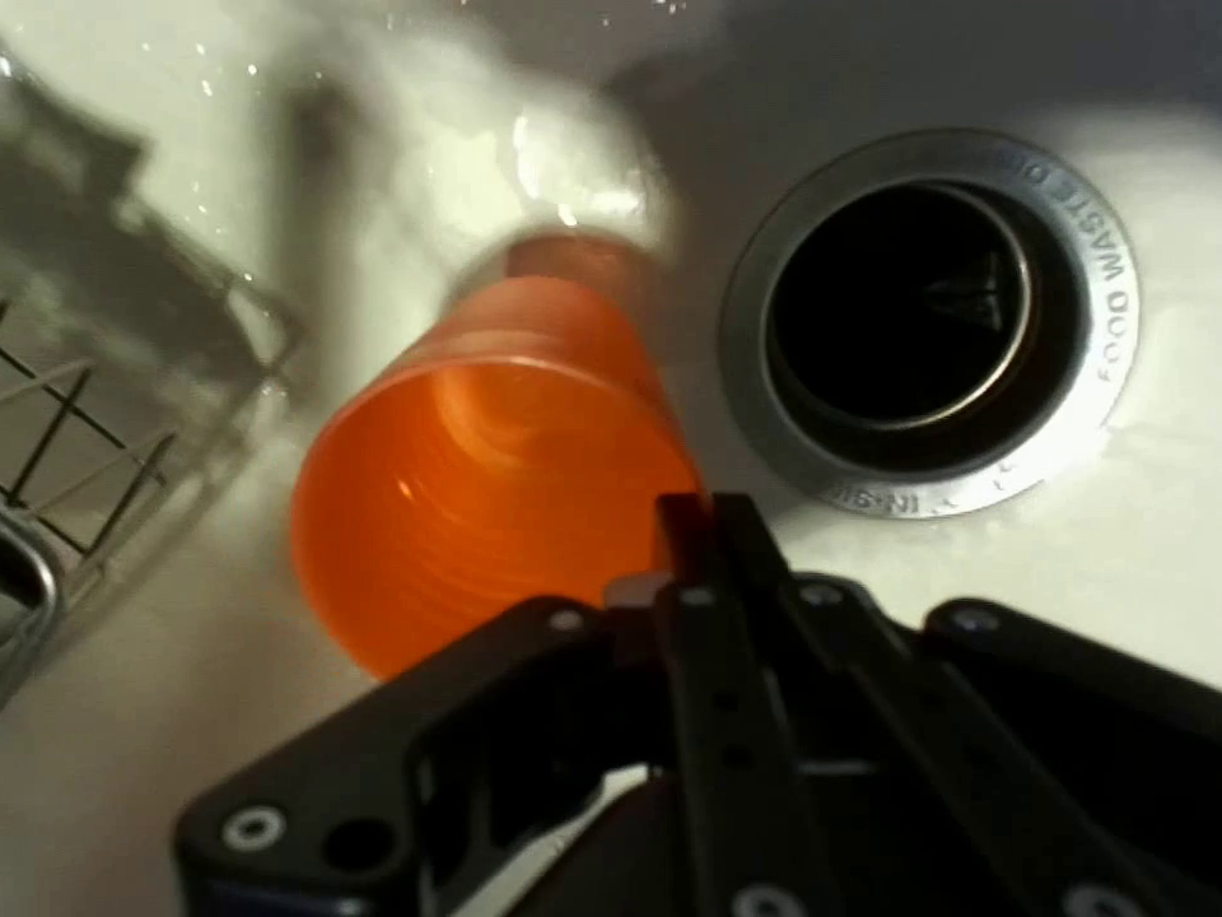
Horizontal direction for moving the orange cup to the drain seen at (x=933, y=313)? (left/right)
Right.

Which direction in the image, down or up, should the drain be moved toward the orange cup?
Down.

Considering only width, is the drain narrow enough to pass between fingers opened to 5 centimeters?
Nope.

